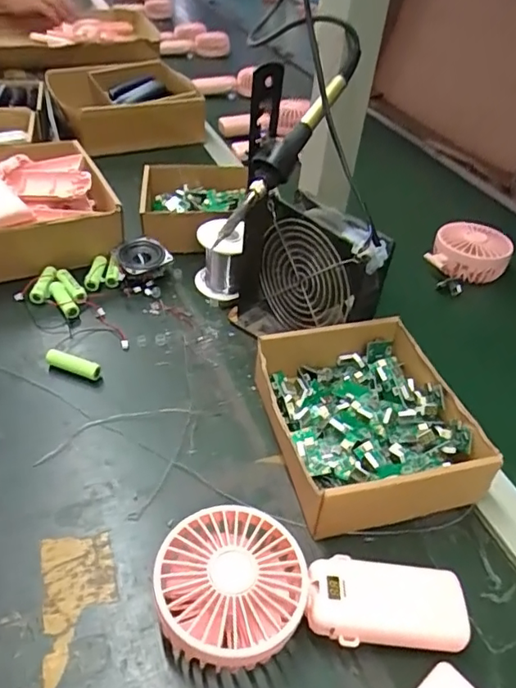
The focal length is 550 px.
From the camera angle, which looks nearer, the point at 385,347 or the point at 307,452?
the point at 307,452

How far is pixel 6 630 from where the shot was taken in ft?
1.072

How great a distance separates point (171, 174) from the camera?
702 millimetres

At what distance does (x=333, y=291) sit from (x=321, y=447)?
0.496ft

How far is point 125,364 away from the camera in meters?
0.507

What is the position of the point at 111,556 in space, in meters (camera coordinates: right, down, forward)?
(-0.097, 0.141, 0.366)

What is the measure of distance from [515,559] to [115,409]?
0.323 metres

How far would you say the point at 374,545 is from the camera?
386mm

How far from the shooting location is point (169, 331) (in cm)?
53.5

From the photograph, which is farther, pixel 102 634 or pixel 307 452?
pixel 307 452

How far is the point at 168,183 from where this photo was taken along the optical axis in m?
0.710

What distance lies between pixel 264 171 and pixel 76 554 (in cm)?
31.2

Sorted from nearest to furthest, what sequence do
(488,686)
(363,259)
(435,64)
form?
(488,686)
(363,259)
(435,64)

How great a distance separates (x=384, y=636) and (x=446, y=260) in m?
0.452

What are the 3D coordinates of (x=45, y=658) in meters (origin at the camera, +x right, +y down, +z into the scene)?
(-0.122, 0.181, 0.317)

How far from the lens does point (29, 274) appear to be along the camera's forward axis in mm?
582

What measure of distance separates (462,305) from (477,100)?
74.7 cm

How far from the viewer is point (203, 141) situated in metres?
0.879

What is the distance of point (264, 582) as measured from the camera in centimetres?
31.9

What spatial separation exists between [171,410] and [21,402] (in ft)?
0.415

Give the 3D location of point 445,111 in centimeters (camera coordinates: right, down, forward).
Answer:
(40.5, -50.0, 118.7)

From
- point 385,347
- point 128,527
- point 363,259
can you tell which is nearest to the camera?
point 128,527

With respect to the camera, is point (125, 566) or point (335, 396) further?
point (335, 396)
